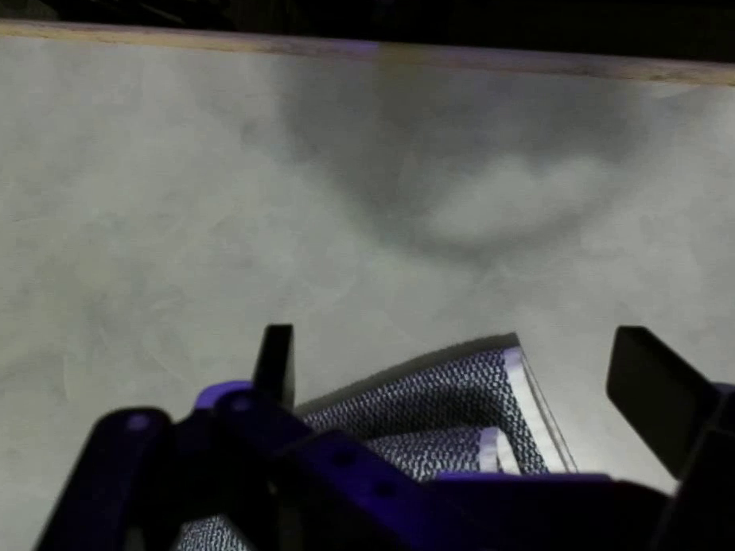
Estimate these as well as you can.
> Please tell me the depth of the towel near <449, 382> as seen from the camera.
[A] 172 mm [B] 60 mm [C] 289 mm [D] 102 mm
[C]
> closer one? the surface at <59, 196> / the surface at <578, 414>
[A] the surface at <59, 196> [B] the surface at <578, 414>
[B]
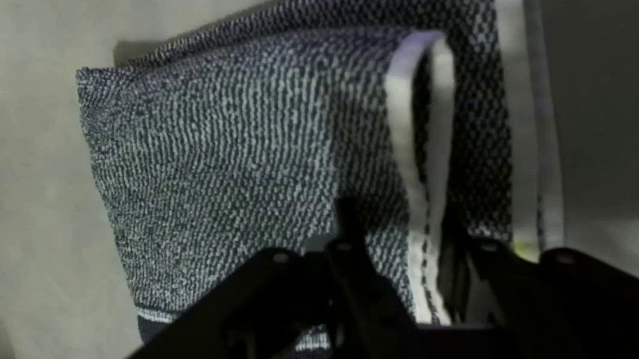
> Please tell me the depth of the towel near <229, 158> as seen from the camera.
[A] 173 mm [B] 40 mm [C] 83 mm [D] 19 mm
[A]
> closer one? the surface at <295, 113> / the surface at <169, 242>
[A] the surface at <169, 242> [B] the surface at <295, 113>
[B]
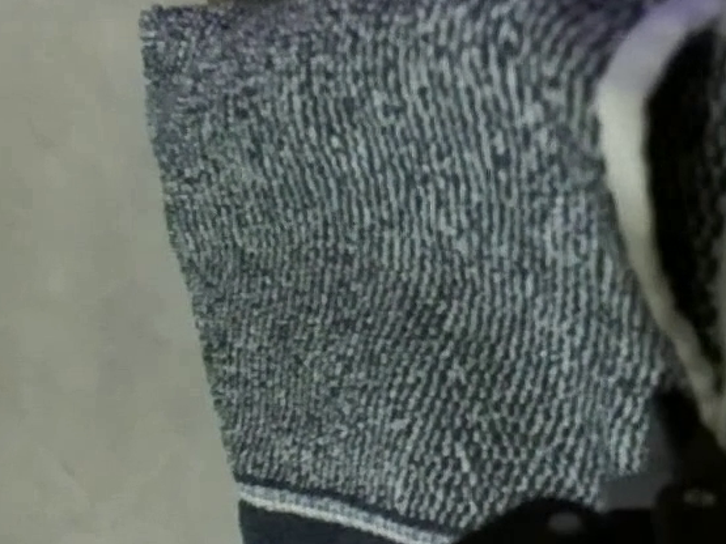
> Please tell me the depth of the towel near <468, 255> as seen from the camera.
[A] 394 mm [B] 188 mm
[B]
> closer one? the surface at <64, 229> / the surface at <264, 441>
[A] the surface at <64, 229> [B] the surface at <264, 441>
[B]
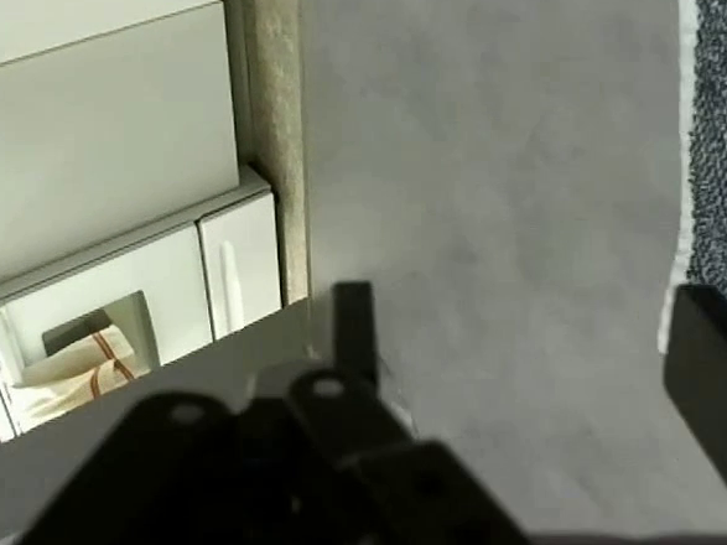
> Please tell me the depth of the surface at <336, 332> as seen from the camera.
[A] 144 mm [B] 243 mm
[A]
> closer one? the surface at <461, 520> / the surface at <508, 27>
[A] the surface at <508, 27> [B] the surface at <461, 520>
[B]
